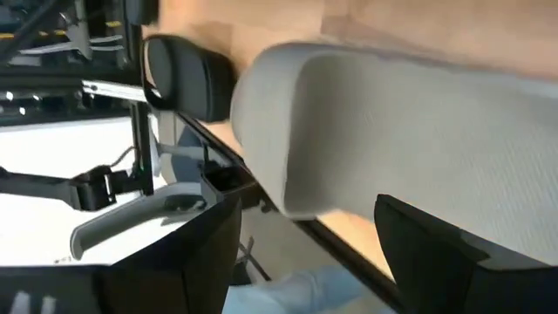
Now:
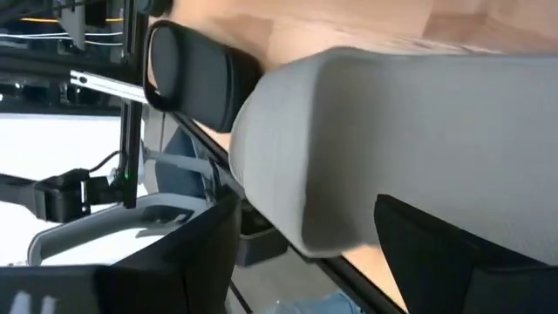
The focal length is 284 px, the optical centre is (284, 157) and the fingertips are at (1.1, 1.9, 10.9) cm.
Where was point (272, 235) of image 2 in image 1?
[248, 189]
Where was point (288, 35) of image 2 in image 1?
[244, 37]
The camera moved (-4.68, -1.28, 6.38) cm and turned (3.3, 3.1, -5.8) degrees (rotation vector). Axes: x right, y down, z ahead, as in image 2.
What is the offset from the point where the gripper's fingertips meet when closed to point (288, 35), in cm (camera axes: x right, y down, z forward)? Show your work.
Match in image 1: (244, 37)
Lens distortion: small
Without the rotation = (244, 37) rotated by (-3.3, -3.1, 5.8) degrees = (241, 51)
Parallax in x = 241 - 288 = -47 px
Pixels from centre = 241 - 284 = -43 px
Depth = (focal length · move right - pixels from centre · move ahead) / parallax = (284 · (-4.68) - (-43) · 6.38) / (-47) = (-1329.12 - (-274.34)) / (-47) = -1054.78 / (-47) = 22.4 cm
Right of the camera = (x - centre x) · depth / focal length = (288 - 284) · 22.4 / 284 = 0.3 cm
Down from the camera = (y - centre y) · depth / focal length = (35 - 157) · 22.4 / 284 = -9.6 cm
From the fingertips = (right, down, depth) - fingertips = (0.3, -9.6, 22.4) - (1.1, 1.9, 10.9) = (-0.8, -11.5, 11.5) cm
Would the fingertips close on that exact spot? no
